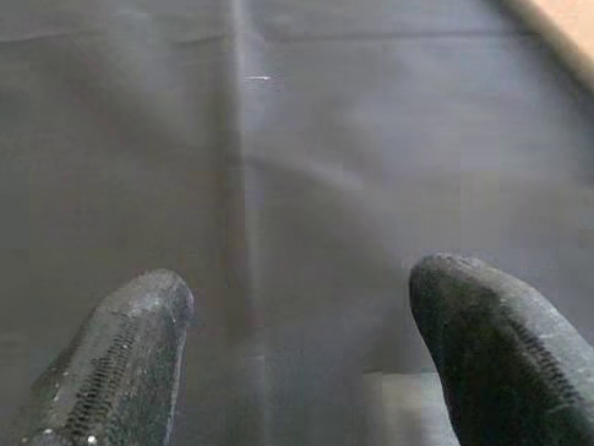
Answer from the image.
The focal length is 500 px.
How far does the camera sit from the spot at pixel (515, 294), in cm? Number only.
7.6

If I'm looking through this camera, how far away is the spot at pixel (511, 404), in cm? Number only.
6.8

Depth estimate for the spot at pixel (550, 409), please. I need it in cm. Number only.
6.2

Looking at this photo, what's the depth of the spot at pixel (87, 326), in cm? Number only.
7.3

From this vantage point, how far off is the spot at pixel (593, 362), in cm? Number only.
6.5

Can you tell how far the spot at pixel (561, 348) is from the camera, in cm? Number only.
6.6

